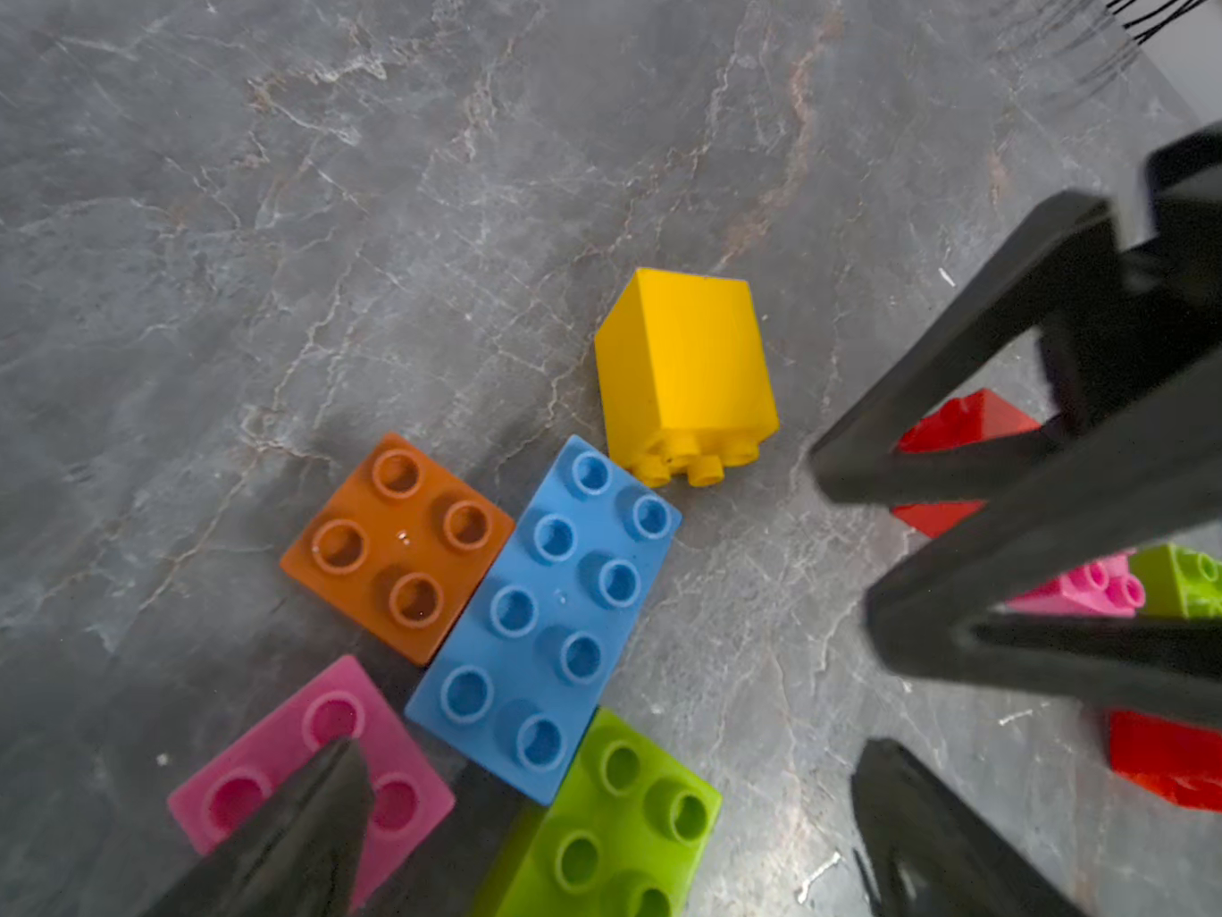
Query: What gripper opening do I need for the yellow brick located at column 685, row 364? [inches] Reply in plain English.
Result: Edge to edge, the yellow brick located at column 685, row 364 spans 1.7 in.
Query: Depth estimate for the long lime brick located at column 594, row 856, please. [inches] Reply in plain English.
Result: Looking through the camera, the long lime brick located at column 594, row 856 is about 4.3 in away.
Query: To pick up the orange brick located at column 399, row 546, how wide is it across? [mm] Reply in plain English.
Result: The breadth of the orange brick located at column 399, row 546 is about 31 mm.
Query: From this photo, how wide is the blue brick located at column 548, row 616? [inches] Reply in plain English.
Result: From the image, the width of the blue brick located at column 548, row 616 is estimated at 1.2 in.
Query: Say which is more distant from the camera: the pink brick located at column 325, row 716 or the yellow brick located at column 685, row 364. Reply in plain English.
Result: Of the pair the pink brick located at column 325, row 716 and the yellow brick located at column 685, row 364, the one farther out is the yellow brick.
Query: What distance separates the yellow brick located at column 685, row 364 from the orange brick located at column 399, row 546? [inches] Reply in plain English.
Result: The straight-line distance between the yellow brick located at column 685, row 364 and the orange brick located at column 399, row 546 is 2.8 in.
